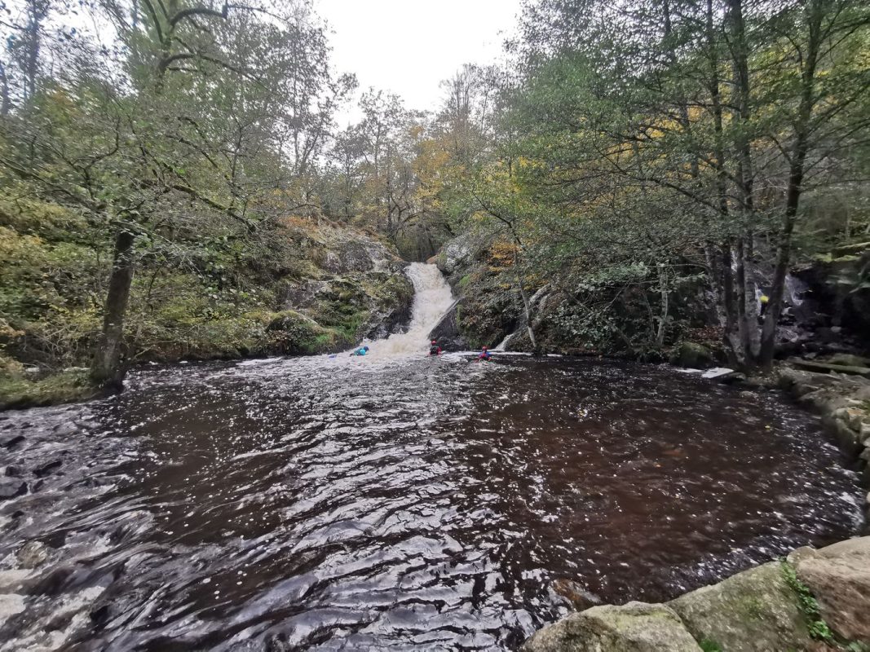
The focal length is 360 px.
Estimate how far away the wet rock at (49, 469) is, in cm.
456.2
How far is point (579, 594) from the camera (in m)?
2.75
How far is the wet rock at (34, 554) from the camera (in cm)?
303.5
